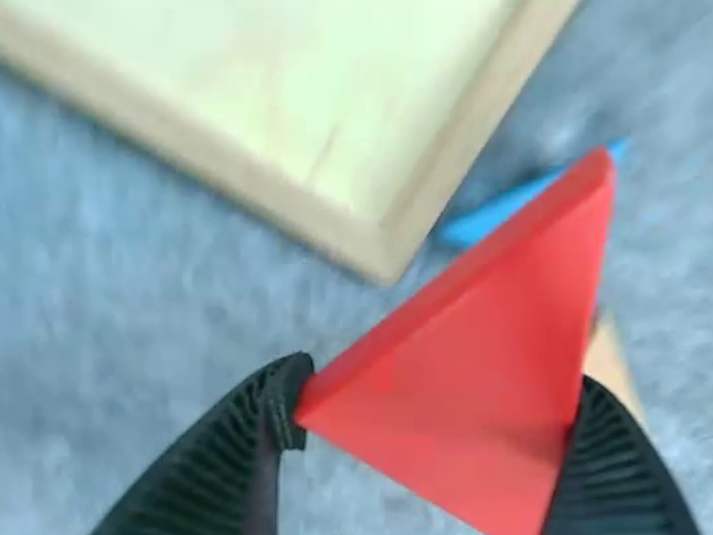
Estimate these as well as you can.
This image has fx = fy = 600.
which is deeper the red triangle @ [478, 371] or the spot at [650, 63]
spot at [650, 63]
